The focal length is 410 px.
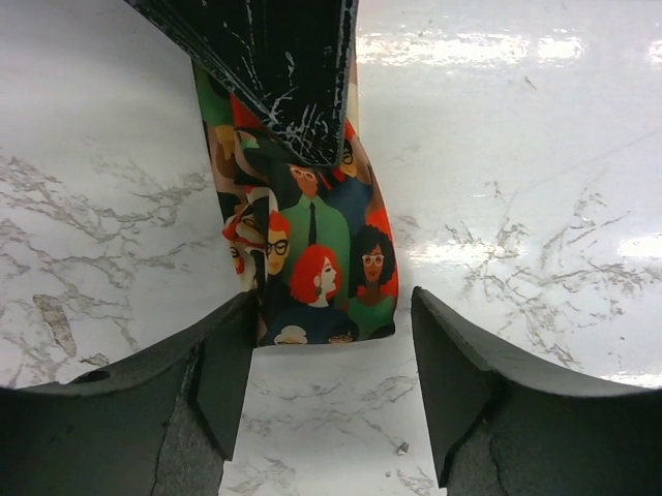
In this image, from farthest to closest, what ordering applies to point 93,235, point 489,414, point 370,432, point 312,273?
point 370,432 > point 93,235 > point 312,273 > point 489,414

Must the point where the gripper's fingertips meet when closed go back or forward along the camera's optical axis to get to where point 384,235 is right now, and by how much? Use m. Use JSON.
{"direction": "back", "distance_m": 0.020}

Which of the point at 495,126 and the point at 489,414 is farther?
the point at 495,126

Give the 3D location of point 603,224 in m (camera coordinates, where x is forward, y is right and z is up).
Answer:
(0.154, 0.102, 0.010)

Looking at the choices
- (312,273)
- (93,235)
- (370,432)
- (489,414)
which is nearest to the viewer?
(489,414)

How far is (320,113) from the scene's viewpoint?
0.11 m

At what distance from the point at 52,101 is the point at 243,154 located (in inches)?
2.81

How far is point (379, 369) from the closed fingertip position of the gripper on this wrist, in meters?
0.04

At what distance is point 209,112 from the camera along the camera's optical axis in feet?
0.43

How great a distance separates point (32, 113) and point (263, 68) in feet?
0.29

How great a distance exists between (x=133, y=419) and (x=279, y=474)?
0.13 metres

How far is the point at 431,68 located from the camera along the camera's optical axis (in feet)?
0.45

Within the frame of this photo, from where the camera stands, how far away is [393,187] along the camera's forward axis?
146mm

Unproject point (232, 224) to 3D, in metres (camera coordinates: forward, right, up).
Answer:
(0.138, -0.036, 0.008)

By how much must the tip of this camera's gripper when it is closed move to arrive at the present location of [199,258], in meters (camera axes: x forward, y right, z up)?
(0.000, -0.049, 0.015)

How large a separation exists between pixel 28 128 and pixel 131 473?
0.13 meters

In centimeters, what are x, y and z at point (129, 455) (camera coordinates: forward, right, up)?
(6.1, -3.1, -3.1)

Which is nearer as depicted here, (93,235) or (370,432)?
(93,235)

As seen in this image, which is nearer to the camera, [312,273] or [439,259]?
[312,273]

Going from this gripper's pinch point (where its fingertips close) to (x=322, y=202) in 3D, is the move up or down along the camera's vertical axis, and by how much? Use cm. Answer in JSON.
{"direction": "up", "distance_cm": 3.3}

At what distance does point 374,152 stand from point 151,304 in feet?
0.33

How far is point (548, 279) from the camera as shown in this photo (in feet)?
0.52

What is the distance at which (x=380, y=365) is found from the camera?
0.16 m

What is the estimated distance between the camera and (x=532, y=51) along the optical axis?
137 millimetres

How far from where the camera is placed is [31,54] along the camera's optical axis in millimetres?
130

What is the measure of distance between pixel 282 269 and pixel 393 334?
51mm

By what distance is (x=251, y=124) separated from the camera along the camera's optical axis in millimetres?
124
